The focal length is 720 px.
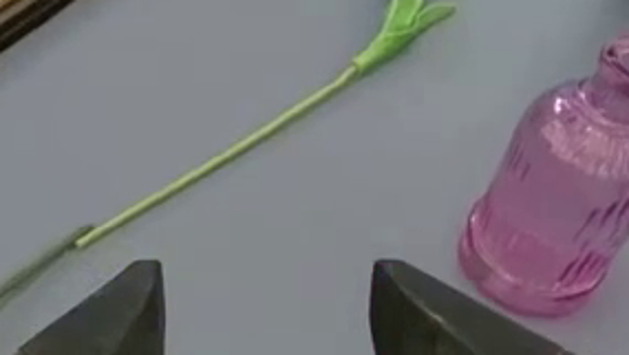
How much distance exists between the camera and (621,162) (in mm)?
288

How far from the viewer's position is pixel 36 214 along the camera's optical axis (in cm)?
35.3

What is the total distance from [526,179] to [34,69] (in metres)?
0.292

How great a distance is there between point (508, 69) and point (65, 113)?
0.279 meters

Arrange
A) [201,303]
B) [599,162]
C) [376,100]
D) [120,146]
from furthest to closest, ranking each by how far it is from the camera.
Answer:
1. [376,100]
2. [120,146]
3. [201,303]
4. [599,162]

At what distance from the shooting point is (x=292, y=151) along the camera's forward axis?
0.406 metres

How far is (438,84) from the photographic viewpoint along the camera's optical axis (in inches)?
18.11

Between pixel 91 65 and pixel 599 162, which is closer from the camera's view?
pixel 599 162

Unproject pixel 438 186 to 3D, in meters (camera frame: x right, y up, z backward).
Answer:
(0.065, -0.005, -0.402)

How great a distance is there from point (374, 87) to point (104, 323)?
0.383 m

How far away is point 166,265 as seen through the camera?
1.130ft

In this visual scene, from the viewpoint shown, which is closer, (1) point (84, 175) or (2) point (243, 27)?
(1) point (84, 175)

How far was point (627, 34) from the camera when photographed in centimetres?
51.8

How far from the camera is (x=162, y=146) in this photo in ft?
1.300

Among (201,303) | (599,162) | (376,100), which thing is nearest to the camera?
(599,162)

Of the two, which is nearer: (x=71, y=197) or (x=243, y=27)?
(x=71, y=197)

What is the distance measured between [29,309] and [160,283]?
0.248m

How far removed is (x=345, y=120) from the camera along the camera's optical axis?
16.87 inches

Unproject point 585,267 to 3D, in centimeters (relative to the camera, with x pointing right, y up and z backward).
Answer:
(11.4, -3.9, -32.6)

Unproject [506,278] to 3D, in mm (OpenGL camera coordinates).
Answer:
(84, -46, -339)

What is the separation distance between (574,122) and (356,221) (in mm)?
124

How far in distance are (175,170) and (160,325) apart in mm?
296

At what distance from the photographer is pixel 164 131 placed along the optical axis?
15.92 inches
